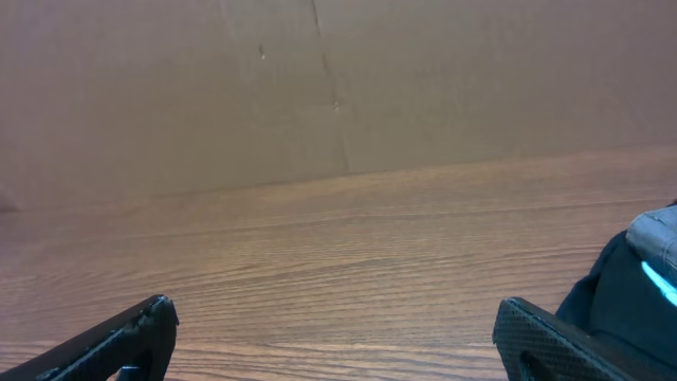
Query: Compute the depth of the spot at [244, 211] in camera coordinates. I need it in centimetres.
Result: It's roughly 59.3 cm from the lens.
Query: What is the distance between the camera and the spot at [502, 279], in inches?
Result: Around 13.4 in.
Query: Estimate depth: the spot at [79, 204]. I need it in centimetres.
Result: Roughly 78.1 cm from the viewpoint.
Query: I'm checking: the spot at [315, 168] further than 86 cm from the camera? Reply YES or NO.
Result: NO.
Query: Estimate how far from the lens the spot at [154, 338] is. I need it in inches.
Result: I'd say 3.3 in.
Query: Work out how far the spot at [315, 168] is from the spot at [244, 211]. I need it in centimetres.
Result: Close to 15.2 cm.
